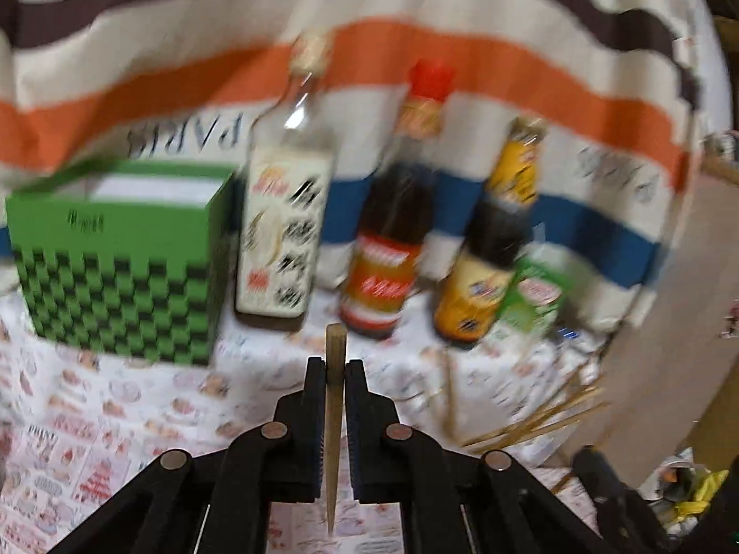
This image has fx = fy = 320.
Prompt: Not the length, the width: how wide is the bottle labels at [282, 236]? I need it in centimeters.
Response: 6.0 cm

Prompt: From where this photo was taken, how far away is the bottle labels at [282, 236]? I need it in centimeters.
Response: 24.0 cm

